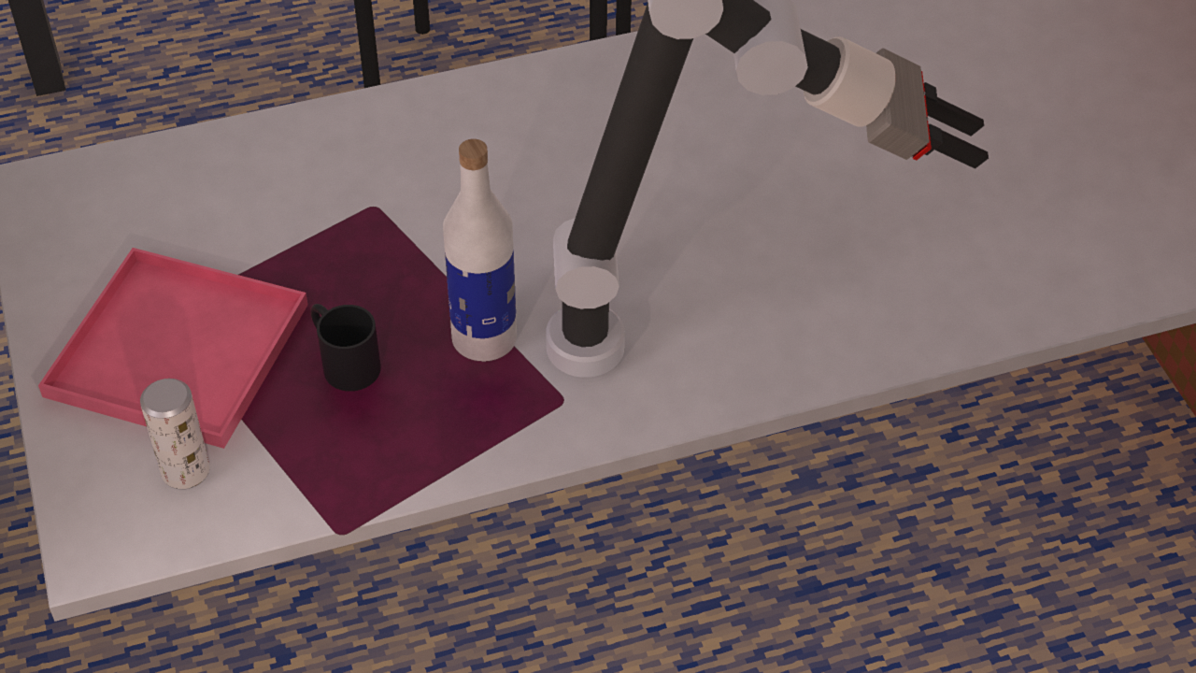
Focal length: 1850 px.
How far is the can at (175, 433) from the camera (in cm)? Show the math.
Actual size ≈ 5.1 cm
Endpoints: (151, 440), (199, 427)
Size in pixels = √((199 − 151)² + (440 − 427)²) = 50 px
Depth = focal length × actual size / size in pixels = 1850 × 5.1 / 50 = 188.7 cm
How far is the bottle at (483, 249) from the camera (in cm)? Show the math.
Actual size ≈ 7.4 cm
Endpoints: (445, 251), (513, 248)
Size in pixels = √((513 − 445)² + (251 − 248)²) = 68 px
Depth = focal length × actual size / size in pixels = 1850 × 7.4 / 68 = 201.3 cm
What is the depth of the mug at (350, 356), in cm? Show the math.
Actual size ≈ 9.6 cm
Endpoints: (340, 306), (358, 389)
Size in pixels = √((358 − 340)² + (389 − 306)²) = 85 px
Depth = focal length × actual size / size in pixels = 1850 × 9.6 / 85 = 208.9 cm
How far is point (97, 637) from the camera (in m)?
2.617
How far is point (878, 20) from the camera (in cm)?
253.3
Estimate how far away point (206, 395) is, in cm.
209.2
